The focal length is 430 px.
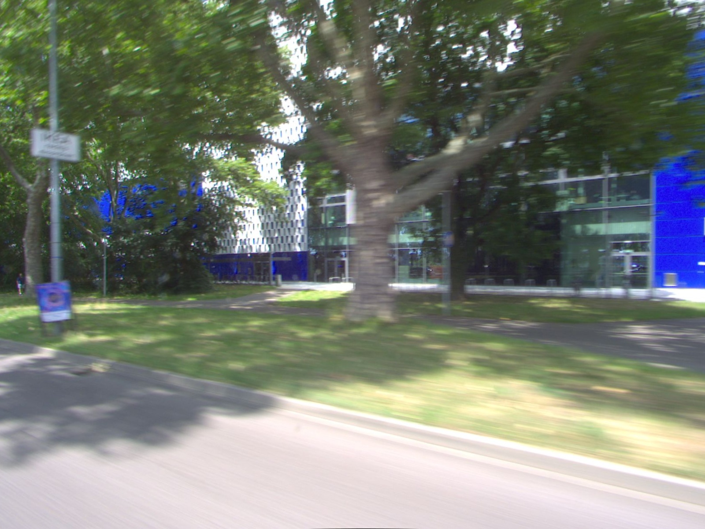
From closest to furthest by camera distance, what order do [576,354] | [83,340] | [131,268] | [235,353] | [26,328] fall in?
1. [235,353]
2. [576,354]
3. [83,340]
4. [26,328]
5. [131,268]

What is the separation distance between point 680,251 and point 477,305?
15.9 meters

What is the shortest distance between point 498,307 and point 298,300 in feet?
35.9

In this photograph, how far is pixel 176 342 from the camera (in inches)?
332

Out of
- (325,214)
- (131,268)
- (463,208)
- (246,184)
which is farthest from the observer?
(325,214)

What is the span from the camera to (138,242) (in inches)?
1286

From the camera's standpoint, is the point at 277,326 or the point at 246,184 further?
the point at 246,184

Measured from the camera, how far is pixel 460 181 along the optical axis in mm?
25933

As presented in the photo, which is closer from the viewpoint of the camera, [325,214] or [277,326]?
[277,326]

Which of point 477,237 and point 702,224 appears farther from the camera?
point 702,224

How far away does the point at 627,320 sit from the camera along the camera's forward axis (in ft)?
46.8

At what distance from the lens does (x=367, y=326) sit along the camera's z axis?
966cm

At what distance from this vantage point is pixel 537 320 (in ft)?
47.9

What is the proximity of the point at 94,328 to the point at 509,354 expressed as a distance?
960 centimetres

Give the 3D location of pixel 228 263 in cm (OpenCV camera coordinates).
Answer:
(-1440, -12, 5076)

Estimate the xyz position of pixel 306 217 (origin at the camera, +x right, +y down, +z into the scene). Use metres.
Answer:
(-4.58, -4.58, 43.78)

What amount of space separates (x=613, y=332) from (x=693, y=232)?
20.3m

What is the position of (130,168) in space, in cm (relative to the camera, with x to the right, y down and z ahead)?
(-874, -365, 1734)

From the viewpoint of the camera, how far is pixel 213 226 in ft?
107

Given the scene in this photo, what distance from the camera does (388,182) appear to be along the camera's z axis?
10.4m

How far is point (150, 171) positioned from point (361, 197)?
10.3 metres

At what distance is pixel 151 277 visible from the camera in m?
34.4

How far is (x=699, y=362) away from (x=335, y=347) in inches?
250
